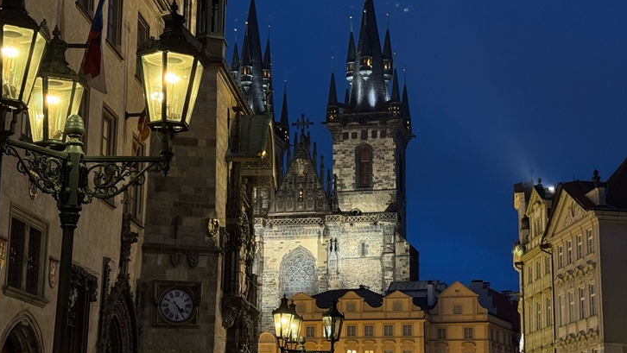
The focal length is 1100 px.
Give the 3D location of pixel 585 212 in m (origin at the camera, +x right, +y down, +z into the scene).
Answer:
(11.22, 1.50, 44.91)

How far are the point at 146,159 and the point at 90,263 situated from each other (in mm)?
10798

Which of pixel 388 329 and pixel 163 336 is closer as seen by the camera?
pixel 163 336

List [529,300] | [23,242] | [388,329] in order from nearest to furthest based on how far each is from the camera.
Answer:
[23,242] → [529,300] → [388,329]

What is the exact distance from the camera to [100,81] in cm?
1603

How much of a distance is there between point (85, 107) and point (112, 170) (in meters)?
10.2

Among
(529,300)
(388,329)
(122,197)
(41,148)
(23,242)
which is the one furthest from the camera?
(388,329)

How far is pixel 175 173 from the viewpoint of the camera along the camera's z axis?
25.0m

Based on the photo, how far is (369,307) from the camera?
79530 millimetres

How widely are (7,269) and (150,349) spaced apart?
7923 mm

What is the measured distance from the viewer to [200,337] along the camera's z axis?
24.1 meters

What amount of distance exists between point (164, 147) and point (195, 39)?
1685cm

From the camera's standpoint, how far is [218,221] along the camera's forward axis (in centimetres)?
2539

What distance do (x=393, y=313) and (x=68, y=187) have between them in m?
71.4

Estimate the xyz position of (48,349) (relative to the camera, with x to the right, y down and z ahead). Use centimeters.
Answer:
(-431, 283, 1806)

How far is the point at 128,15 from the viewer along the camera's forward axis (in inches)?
891

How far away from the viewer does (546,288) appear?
51.9 meters

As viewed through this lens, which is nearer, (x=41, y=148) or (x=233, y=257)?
(x=41, y=148)

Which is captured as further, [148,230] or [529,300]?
[529,300]

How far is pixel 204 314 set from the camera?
2423 cm

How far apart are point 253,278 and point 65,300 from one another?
23054mm

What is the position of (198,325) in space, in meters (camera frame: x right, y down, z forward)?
(-2.53, 3.28, 24.16)

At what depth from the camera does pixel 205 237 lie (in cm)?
2468
